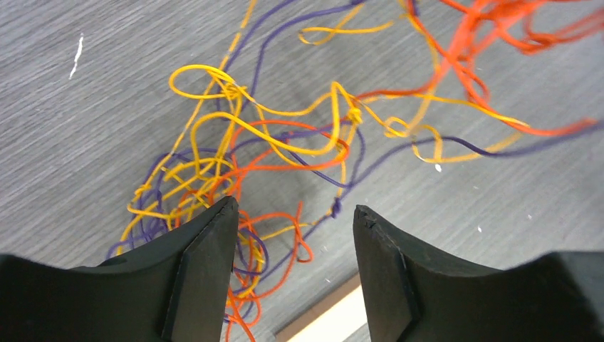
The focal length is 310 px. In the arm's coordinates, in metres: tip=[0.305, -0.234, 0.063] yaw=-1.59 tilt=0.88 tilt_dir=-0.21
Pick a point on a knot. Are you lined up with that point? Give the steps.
Knot: pixel (336, 208)
Where the gripper would land if lowered straight down: (278, 198)
Gap right in the image ≈ 0.040 m
Gap up in the image ≈ -0.008 m
Image right, in the arm's axes = (cos(yaw), sin(yaw)) = (cos(-1.59), sin(-1.59)) = (-0.019, -1.000)
Image up, in the arm's axes = (-sin(yaw), cos(yaw)) = (1.000, -0.019)
Move = gap right × image right + gap up × image up = 0.040 × (-0.019, -1.000) + (-0.008) × (1.000, -0.019) = (-0.009, -0.040) m
Goal = tip + move = (0.305, -0.234) + (-0.009, -0.040) = (0.296, -0.274) m
Length of the move = √((-0.009)² + (-0.040)²) = 0.041 m
Lined up (within 0.02 m)? 0.041 ≥ 0.02, so no
